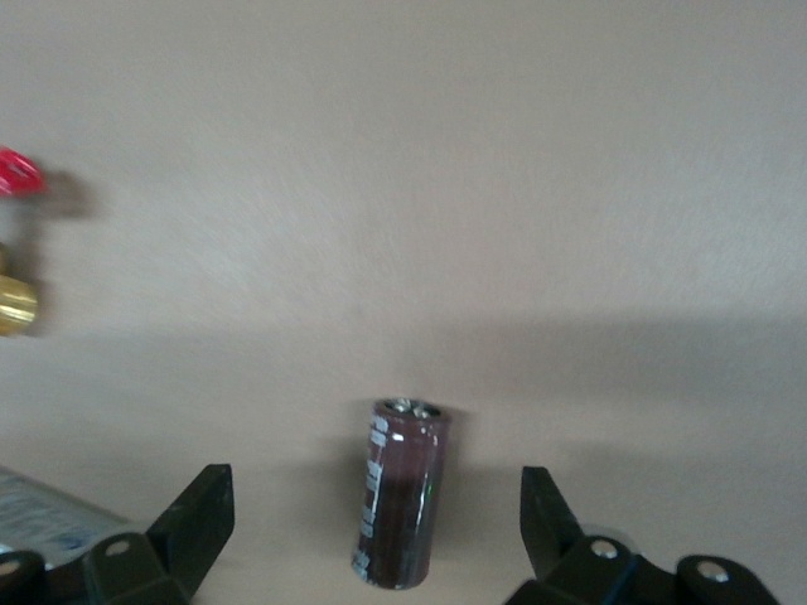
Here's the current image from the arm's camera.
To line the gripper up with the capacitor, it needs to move 0.9 centimeters right.
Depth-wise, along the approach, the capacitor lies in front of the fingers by 0.7 centimeters.
